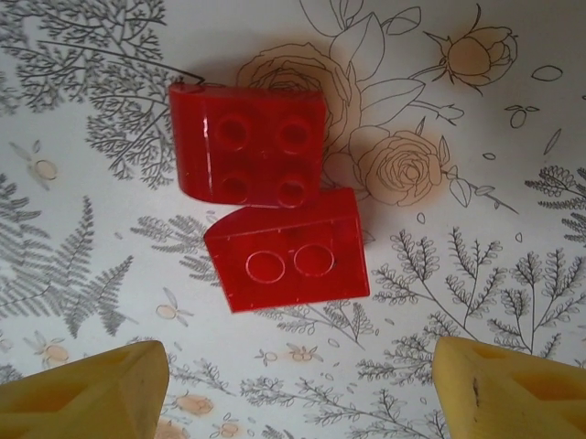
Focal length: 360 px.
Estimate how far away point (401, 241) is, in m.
0.134
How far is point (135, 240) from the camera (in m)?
0.139
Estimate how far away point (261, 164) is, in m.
0.100
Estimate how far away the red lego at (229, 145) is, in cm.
10.6
